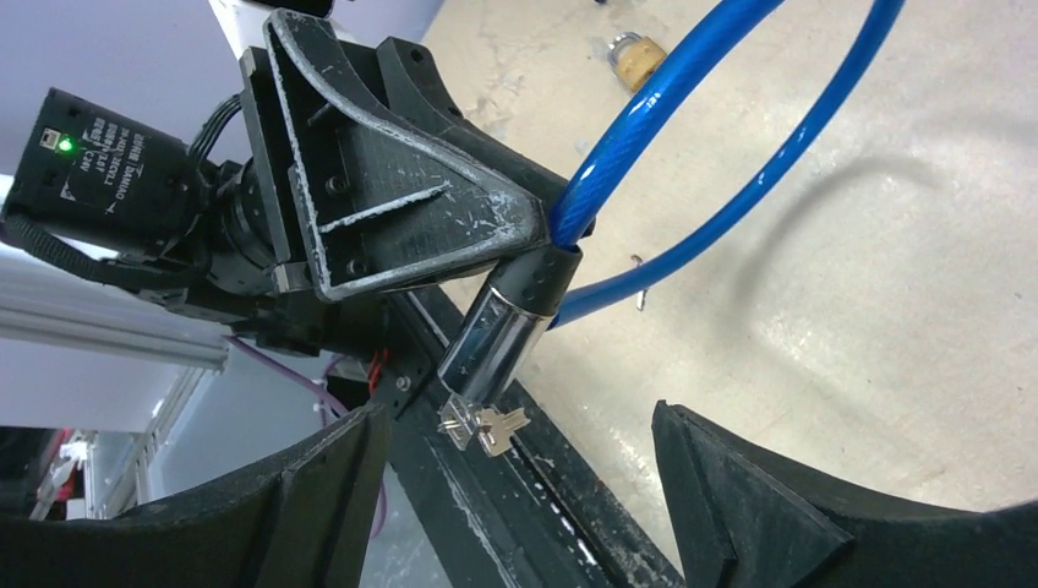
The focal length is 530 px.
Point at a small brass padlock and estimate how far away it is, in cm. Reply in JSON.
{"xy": [637, 55], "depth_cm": 41.4}
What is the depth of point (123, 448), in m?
1.039
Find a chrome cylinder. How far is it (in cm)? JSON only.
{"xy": [492, 333], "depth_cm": 15.9}
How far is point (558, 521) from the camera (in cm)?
36.9
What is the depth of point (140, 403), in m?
0.913
